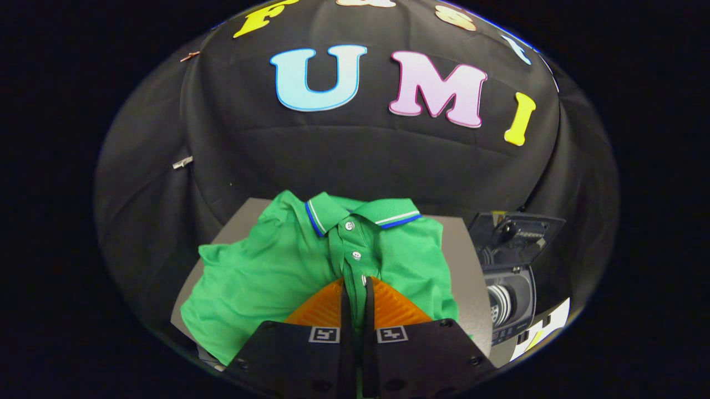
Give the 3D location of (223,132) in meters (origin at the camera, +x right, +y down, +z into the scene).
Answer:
(-0.595, -0.345, 0.541)

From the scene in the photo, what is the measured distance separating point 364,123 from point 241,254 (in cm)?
58.2

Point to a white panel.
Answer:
(541,333)

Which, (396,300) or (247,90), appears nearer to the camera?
(396,300)

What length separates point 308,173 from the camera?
0.709m

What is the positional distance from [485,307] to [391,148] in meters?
0.629

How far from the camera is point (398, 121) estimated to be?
56.1 cm

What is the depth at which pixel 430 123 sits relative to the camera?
56.1cm

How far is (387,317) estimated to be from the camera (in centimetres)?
8.0

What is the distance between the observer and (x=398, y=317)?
7.9 centimetres

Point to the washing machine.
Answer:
(510, 293)

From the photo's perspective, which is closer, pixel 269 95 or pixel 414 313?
pixel 414 313

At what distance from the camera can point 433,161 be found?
0.667 meters

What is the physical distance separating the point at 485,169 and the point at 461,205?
252mm

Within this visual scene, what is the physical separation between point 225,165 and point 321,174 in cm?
49.9

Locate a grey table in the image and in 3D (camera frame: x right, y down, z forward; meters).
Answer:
(463, 260), at (0.133, 0.087, 0.191)

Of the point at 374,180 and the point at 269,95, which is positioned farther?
the point at 374,180

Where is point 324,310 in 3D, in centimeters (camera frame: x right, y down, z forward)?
(-2.2, 7.6, 8.7)

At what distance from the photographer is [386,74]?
1.439ft

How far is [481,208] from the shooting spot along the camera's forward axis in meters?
0.834

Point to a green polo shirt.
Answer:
(288, 266)
